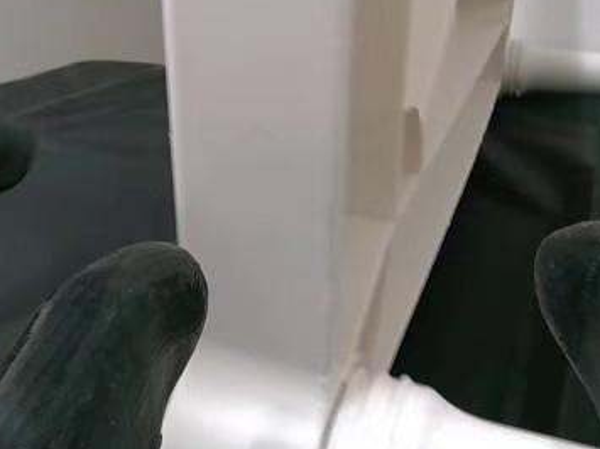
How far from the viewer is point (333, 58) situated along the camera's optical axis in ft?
0.391

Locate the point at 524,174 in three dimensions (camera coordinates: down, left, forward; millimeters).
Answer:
(-32, -143, 431)

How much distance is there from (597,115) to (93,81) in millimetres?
559

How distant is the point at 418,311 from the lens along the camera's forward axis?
0.267 m

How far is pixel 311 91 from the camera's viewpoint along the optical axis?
0.399 ft

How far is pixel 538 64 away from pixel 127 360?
584 mm

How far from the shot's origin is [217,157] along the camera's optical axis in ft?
0.438

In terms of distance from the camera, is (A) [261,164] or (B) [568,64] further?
(B) [568,64]

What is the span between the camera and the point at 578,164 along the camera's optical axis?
0.450 metres

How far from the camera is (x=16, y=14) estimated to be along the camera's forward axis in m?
0.826

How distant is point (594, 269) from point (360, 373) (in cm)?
8.6

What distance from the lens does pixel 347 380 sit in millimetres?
161

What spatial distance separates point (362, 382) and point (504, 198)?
25.9 centimetres

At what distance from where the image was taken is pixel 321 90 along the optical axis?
0.398 feet

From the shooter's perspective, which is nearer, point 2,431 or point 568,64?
point 2,431

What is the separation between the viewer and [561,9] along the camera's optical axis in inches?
22.89

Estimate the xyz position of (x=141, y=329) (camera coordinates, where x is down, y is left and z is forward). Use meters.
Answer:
(0.012, 0.018, 0.078)

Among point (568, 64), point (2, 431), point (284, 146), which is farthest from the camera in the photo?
point (568, 64)

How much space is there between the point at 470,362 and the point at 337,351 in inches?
3.80

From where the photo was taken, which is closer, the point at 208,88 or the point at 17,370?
the point at 17,370

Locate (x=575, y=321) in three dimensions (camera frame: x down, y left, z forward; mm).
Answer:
(13, -38, 93)

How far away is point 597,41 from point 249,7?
543 millimetres

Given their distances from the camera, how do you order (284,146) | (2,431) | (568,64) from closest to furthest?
(2,431) → (284,146) → (568,64)
